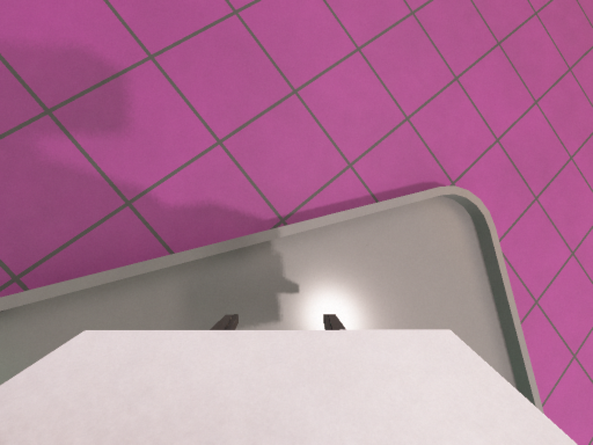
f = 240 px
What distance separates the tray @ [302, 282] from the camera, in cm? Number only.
14.6

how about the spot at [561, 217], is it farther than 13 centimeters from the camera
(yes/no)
Yes.

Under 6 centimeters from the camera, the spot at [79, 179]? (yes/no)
No.

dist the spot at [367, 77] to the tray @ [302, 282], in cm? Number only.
14.9

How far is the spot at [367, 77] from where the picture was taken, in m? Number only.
0.171

